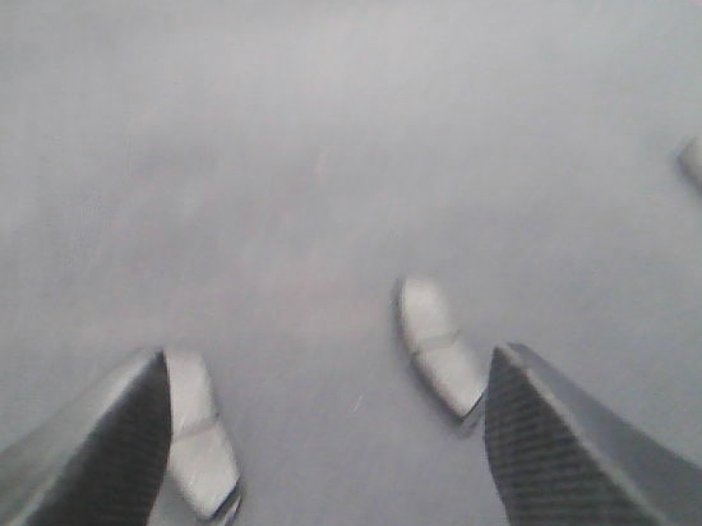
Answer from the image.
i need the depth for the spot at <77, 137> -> Estimated at 53.9 centimetres.
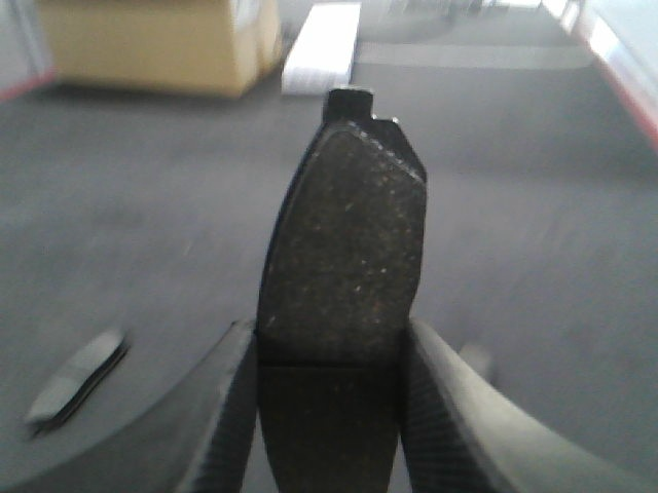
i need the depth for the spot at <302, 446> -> Estimated at 12.0 centimetres.
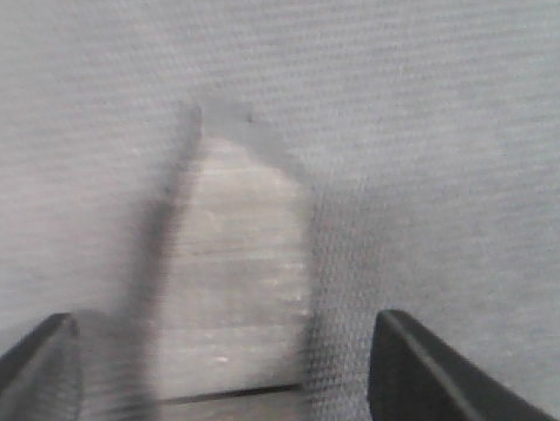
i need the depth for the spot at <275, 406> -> Estimated at 14.3 centimetres.
